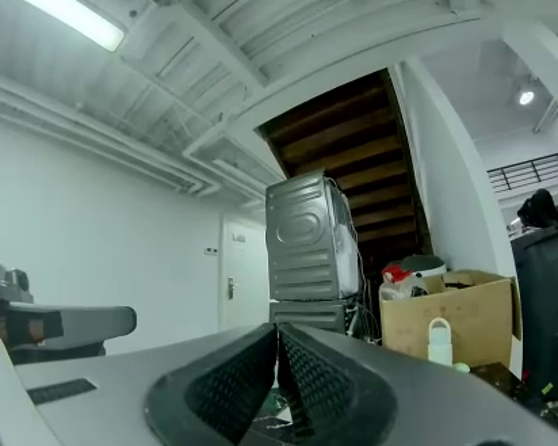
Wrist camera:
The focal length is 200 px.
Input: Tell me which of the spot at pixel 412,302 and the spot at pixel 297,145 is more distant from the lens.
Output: spot at pixel 297,145
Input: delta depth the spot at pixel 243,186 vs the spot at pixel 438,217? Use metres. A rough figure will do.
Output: 1.0
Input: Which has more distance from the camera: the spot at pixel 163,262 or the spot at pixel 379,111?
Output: spot at pixel 163,262
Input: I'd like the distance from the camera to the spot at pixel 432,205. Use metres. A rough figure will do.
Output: 1.8
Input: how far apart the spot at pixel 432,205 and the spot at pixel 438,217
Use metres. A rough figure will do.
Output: 0.2
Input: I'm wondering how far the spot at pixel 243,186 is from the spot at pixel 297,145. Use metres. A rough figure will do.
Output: 1.0
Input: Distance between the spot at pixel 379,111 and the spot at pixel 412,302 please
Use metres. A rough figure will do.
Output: 1.7
